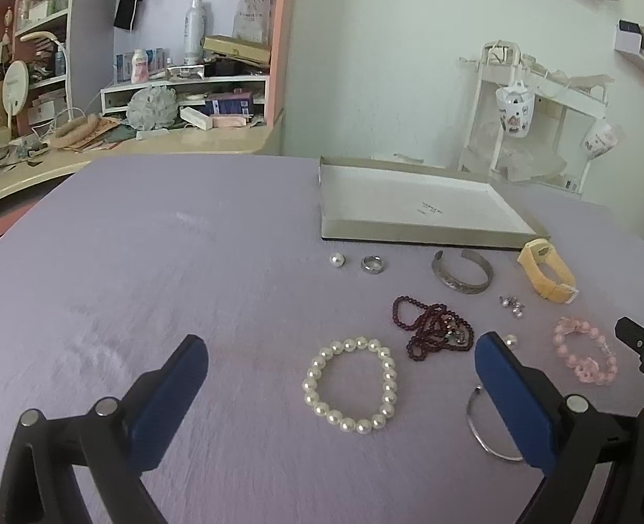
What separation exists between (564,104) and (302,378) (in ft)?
2.963

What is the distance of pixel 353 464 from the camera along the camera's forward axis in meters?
0.160

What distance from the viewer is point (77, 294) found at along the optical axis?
23.6cm

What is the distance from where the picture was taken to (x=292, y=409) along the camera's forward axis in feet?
0.615

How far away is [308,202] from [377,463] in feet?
1.018

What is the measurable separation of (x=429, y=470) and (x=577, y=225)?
530 millimetres

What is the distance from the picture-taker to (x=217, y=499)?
13.4 centimetres

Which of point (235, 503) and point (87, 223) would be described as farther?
point (87, 223)

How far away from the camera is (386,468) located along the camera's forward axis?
158mm

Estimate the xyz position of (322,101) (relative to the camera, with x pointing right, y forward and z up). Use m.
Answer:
(-0.005, 0.907, 0.492)

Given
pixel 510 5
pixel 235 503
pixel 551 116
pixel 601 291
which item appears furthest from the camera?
pixel 551 116

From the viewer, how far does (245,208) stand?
377 mm

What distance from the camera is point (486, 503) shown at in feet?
0.440

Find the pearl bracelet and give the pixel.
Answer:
(350,385)

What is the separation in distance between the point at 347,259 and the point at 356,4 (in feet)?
2.770

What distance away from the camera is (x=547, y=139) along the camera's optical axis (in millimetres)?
908

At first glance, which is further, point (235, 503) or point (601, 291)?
point (601, 291)

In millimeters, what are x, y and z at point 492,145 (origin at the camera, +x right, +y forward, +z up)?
(464, 754, 319)
